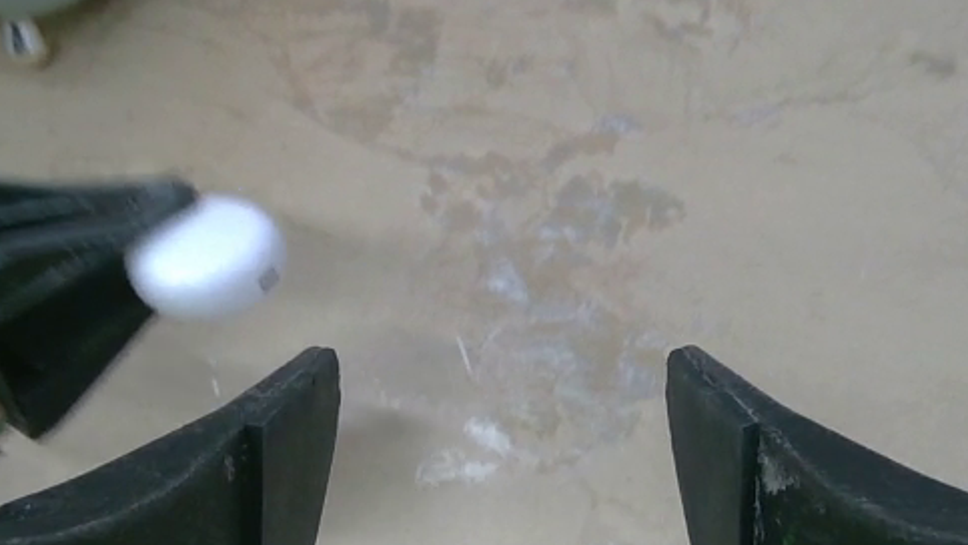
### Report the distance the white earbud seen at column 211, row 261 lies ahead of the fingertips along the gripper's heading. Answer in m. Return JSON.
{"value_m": 0.074}

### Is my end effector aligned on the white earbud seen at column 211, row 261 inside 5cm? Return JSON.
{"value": false}

